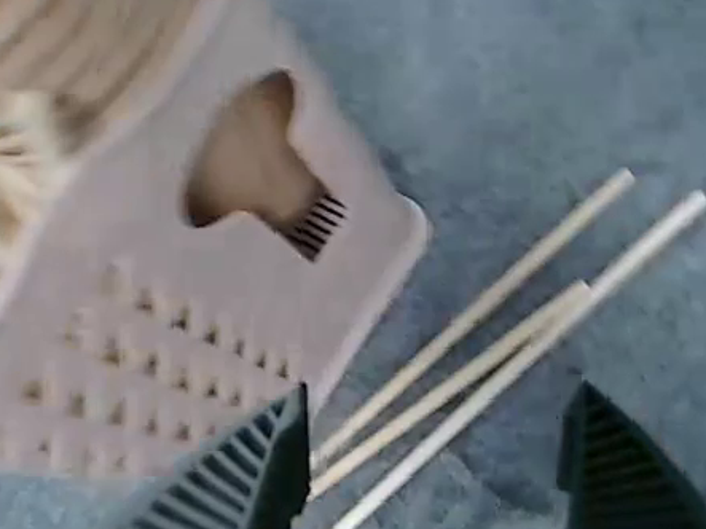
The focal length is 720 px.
Of point (x=542, y=40) and point (x=606, y=451), the one farther from the camera is point (x=542, y=40).
Of point (x=282, y=501) and point (x=525, y=34), the one farther from the camera is point (x=525, y=34).
The camera depth at point (x=426, y=258) is ten inches.
